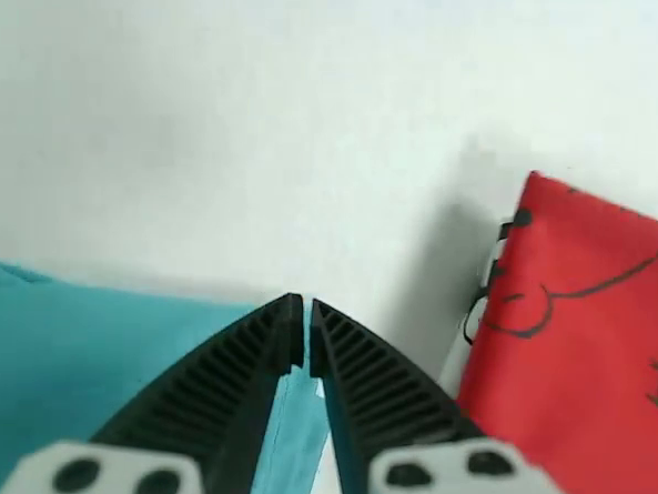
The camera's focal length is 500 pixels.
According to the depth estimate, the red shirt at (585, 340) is 18 centimetres from the camera.
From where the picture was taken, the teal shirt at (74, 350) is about 21 centimetres away.
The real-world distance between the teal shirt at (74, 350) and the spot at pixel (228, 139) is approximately 11 centimetres.
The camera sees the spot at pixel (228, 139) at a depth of 22 centimetres.
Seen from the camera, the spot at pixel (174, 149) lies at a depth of 22 centimetres.
